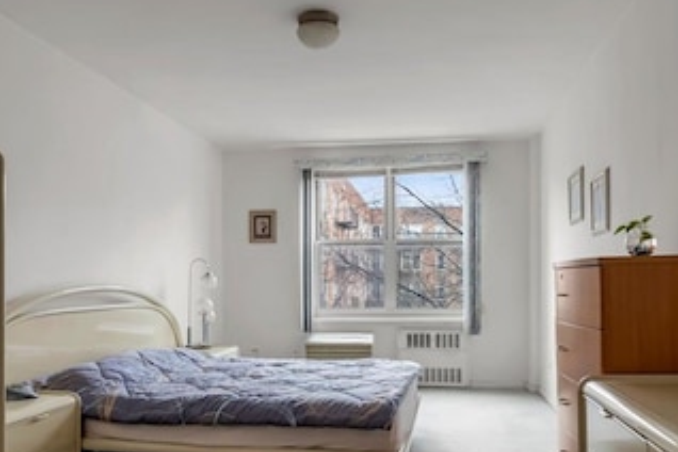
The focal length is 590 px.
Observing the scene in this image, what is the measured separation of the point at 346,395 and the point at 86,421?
4.57 ft

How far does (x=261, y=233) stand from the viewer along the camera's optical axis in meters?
6.57

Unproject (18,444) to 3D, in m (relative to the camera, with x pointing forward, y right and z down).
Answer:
(2.58, -1.45, 0.99)

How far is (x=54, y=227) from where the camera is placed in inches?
146

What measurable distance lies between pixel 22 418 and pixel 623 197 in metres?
3.21

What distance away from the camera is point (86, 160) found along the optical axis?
4.12m

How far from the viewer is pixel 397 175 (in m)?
6.48

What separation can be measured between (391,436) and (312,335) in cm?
354

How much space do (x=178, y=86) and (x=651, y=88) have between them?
3.21 m

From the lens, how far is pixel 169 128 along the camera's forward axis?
213 inches

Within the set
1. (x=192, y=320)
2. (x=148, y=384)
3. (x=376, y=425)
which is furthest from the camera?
(x=192, y=320)

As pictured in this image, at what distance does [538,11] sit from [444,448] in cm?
267

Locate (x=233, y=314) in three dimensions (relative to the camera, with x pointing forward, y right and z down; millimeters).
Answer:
(6534, -1180, 1015)

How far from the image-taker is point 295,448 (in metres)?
2.85

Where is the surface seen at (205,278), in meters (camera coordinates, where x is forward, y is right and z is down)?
(5.54, -1.25, 0.52)

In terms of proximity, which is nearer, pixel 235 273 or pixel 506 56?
pixel 506 56

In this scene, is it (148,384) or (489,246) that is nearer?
(148,384)

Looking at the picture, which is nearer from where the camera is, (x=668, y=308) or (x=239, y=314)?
(x=668, y=308)

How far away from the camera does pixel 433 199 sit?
6.41m

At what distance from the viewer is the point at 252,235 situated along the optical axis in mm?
6595

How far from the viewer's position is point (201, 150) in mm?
6156

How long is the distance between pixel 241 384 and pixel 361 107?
104 inches

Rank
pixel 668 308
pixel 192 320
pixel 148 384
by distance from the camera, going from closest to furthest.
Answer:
1. pixel 668 308
2. pixel 148 384
3. pixel 192 320
